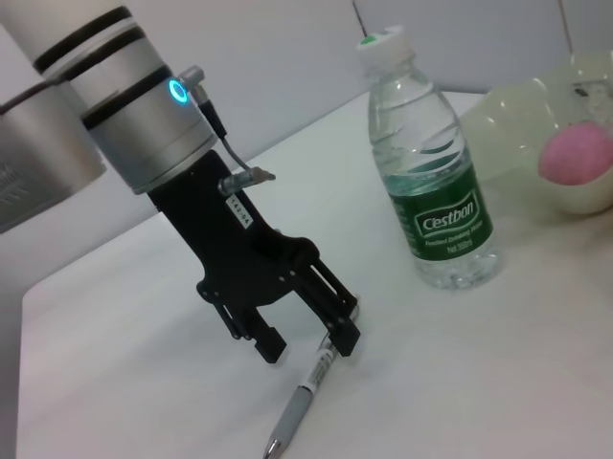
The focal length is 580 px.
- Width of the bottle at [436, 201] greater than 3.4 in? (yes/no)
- No
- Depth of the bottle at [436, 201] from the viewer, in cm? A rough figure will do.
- 36 cm
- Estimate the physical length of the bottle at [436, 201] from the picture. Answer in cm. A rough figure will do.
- 18 cm
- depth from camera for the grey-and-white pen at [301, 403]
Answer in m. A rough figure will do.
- 0.36 m
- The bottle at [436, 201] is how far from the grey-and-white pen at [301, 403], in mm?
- 151 mm
